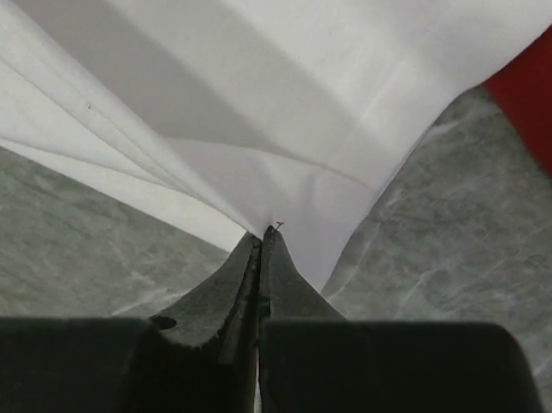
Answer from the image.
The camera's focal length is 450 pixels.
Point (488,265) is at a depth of 21.8 centimeters.
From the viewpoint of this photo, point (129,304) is 25.0 centimeters away.
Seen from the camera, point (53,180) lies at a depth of 21.3 centimeters.
